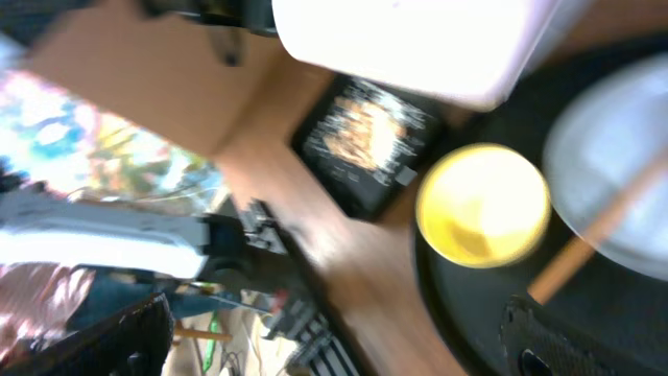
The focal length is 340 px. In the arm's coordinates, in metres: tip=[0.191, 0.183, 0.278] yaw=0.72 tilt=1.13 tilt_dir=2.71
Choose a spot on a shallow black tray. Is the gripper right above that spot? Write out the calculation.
Shallow black tray: pixel (611, 302)
Where the gripper would land: (554, 364)
Error right in the image ≈ 0.053 m
Error up in the image ≈ 0.042 m
Image right, in the arm's axes = (cos(yaw), sin(yaw)) = (cos(0.72), sin(0.72)) = (0.752, 0.659)
Image up, in the arm's axes = (-sin(yaw), cos(yaw)) = (-0.659, 0.752)
Move = error right * image right + error up * image up = 0.053 * (0.752, 0.659) + 0.042 * (-0.659, 0.752) = (0.012, 0.067) m
Goal = tip + move = (0.191, 0.183) + (0.012, 0.067) = (0.203, 0.250) m
Length of the move = sqrt(0.012^2 + 0.067^2) = 0.068 m
Lined up (within 0.02 m)? 0.068 >= 0.02, so no
